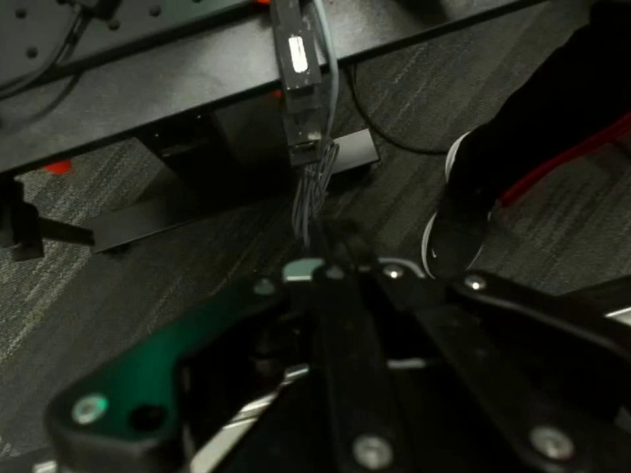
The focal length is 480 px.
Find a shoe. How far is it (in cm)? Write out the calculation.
Pixel: (457, 225)
Edges: (439, 202), (489, 217)
Apparent span = √((489 − 439)² + (217 − 202)²) = 52 px
Real span ≈ 10.0 cm
Distance from the camera = focal length × real span ÷ apparent span = 480 × 10.0 ÷ 52 = 92.3 cm
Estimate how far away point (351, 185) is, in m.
1.05
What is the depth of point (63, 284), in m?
1.03
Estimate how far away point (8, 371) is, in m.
1.01
